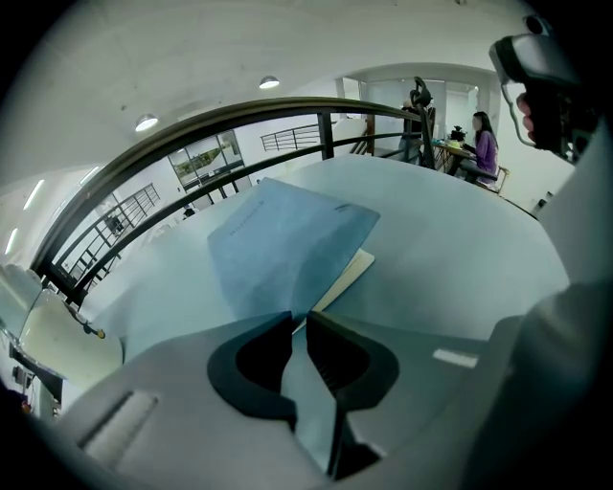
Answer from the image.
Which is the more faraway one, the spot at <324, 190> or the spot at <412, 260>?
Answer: The spot at <324, 190>.
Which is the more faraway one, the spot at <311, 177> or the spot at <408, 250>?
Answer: The spot at <311, 177>.
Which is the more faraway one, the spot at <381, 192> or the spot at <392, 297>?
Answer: The spot at <381, 192>.
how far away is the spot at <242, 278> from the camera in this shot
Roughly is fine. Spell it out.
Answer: Fifteen centimetres.
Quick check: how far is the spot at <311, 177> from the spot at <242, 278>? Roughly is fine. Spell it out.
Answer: Thirty-three centimetres.
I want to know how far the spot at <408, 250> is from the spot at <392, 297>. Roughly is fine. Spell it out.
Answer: Seven centimetres.
